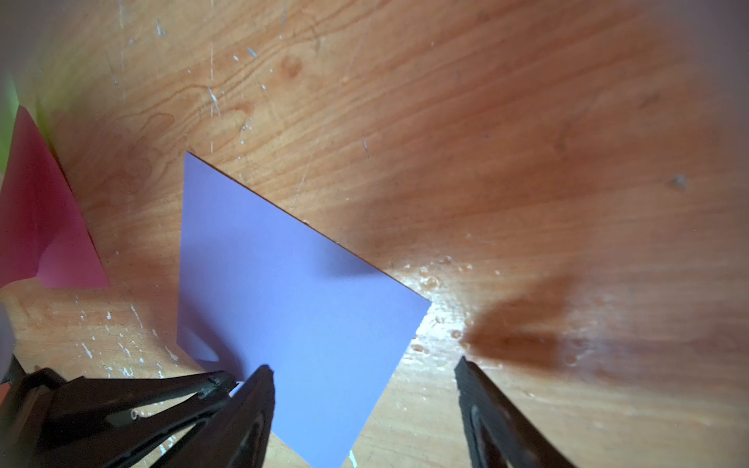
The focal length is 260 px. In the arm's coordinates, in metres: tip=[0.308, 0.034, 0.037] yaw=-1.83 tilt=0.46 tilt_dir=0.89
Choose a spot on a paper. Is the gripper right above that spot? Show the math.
Paper: at (284, 303)
Spot straight below the gripper: (392, 334)
Error right in the image ≈ -0.061 m
Error up in the image ≈ -0.001 m
Image right, in the arm's axes = (cos(yaw), sin(yaw)) = (cos(-1.83), sin(-1.83)) = (-0.256, -0.967)
Image up, in the arm's axes = (-sin(yaw), cos(yaw)) = (0.967, -0.256)
Move = error right · image right + error up · image up = -0.061 · (-0.256, -0.967) + (-0.001) · (0.967, -0.256) = (0.015, 0.059) m
New position = tip + move = (0.308, 0.034) + (0.015, 0.059) = (0.323, 0.093) m
Length of the move = √(0.015² + 0.059²) = 0.061 m
Lined up (within 0.02 m)? 0.061 ≥ 0.02, so no
